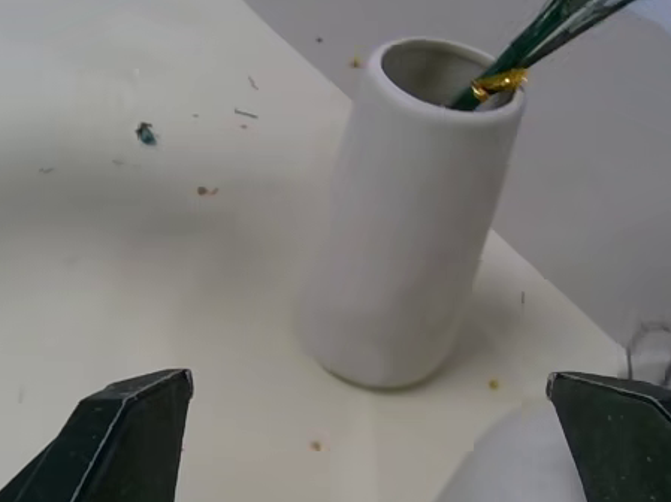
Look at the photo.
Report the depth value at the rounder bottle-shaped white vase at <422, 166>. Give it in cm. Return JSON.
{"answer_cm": 20.5}
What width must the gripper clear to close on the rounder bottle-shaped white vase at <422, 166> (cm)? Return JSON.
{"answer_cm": 6.6}
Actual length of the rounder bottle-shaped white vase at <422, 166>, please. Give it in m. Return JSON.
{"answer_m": 0.153}
